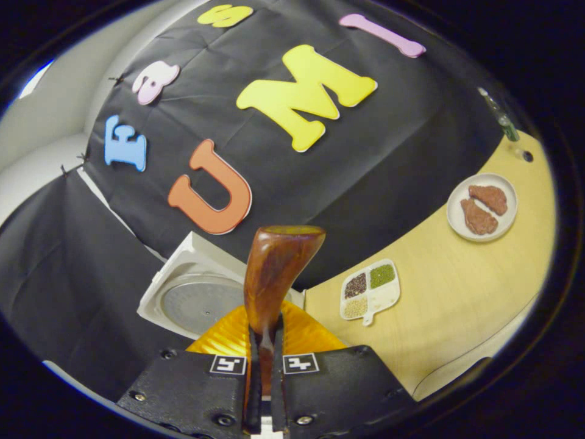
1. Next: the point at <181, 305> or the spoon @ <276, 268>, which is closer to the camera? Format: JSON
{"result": "spoon @ <276, 268>"}
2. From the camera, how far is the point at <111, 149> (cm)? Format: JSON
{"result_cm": 53.6}
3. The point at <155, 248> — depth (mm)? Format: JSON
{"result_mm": 687}
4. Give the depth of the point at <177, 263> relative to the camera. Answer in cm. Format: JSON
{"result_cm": 17.1}
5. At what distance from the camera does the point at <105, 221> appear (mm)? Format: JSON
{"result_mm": 575}
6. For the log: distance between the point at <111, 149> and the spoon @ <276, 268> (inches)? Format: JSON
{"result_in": 39.3}
